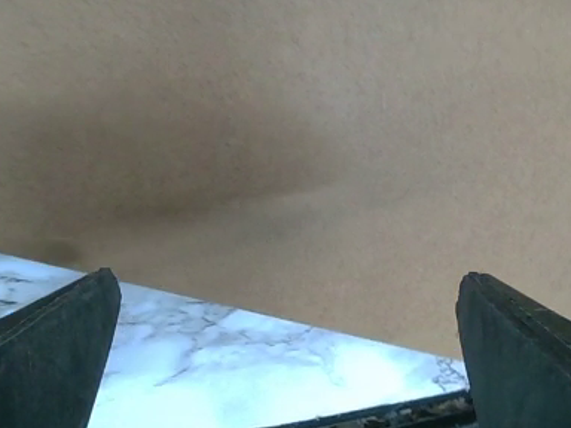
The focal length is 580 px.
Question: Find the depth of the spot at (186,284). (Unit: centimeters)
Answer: It's 18.6 centimeters away.

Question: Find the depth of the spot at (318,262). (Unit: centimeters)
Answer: It's 19.6 centimeters away.

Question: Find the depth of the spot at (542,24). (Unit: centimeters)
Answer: It's 18.2 centimeters away.

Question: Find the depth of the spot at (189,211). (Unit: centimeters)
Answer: It's 17.3 centimeters away.

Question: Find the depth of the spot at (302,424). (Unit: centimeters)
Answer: It's 23.6 centimeters away.

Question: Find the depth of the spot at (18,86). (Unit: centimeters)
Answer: It's 14.5 centimeters away.

